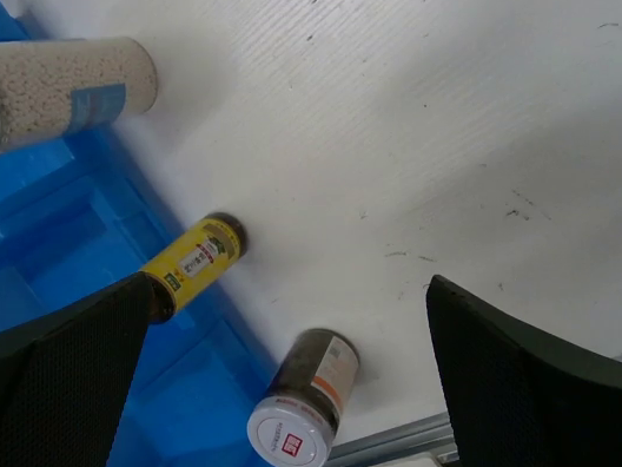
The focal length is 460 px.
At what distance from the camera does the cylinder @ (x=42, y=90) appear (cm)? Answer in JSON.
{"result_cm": 25.4}
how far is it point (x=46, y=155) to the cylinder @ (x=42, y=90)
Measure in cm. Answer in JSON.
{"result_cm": 17.9}
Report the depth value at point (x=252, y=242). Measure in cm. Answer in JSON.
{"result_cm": 37.8}
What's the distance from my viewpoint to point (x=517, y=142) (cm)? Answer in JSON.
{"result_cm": 28.4}
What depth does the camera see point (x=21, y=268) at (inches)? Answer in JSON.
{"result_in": 18.9}
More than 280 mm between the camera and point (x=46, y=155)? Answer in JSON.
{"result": true}
